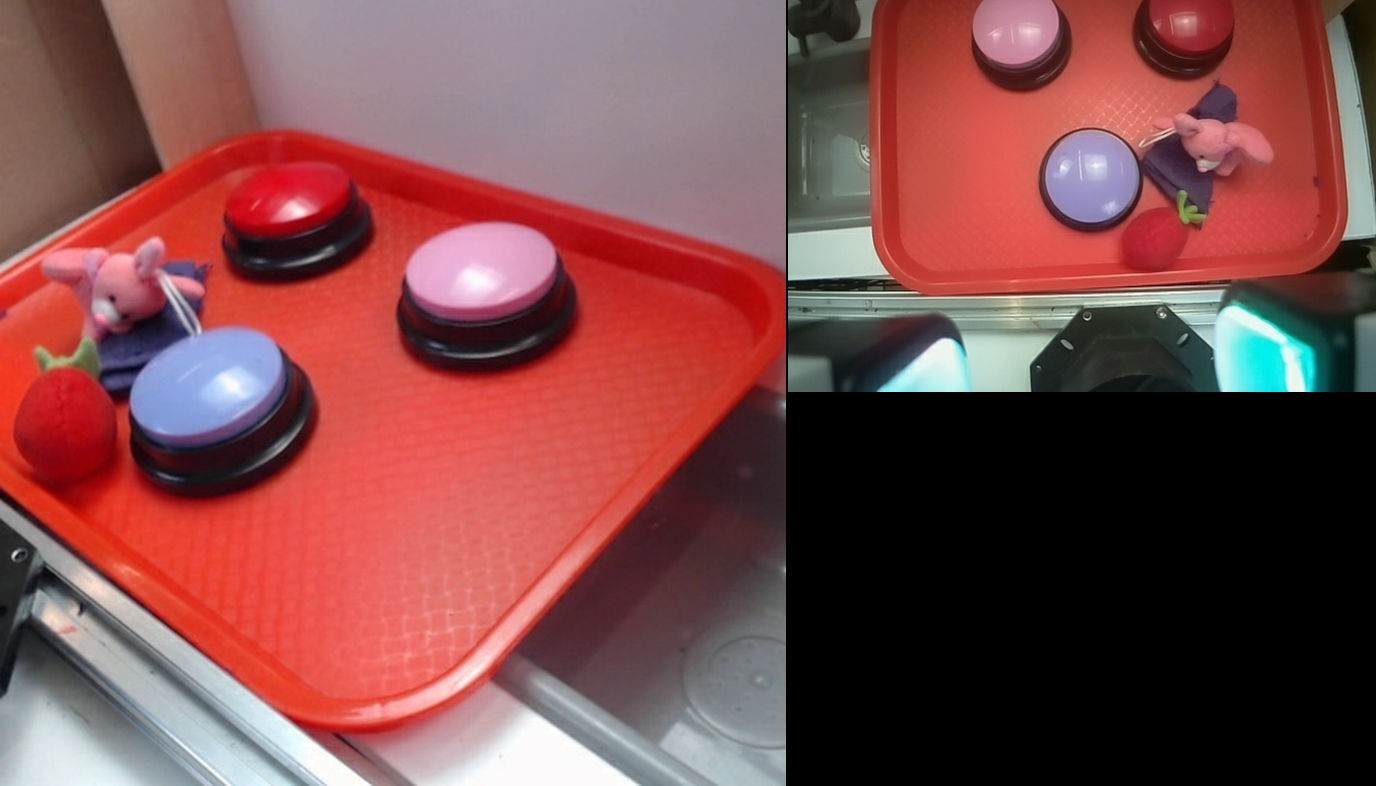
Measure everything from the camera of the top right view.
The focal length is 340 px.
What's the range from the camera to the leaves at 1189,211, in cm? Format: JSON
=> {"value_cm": 25.6}
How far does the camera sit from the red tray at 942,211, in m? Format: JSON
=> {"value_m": 0.283}
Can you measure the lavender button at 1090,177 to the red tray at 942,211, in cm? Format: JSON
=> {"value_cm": 13.3}
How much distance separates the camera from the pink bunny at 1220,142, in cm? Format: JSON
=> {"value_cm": 24.6}
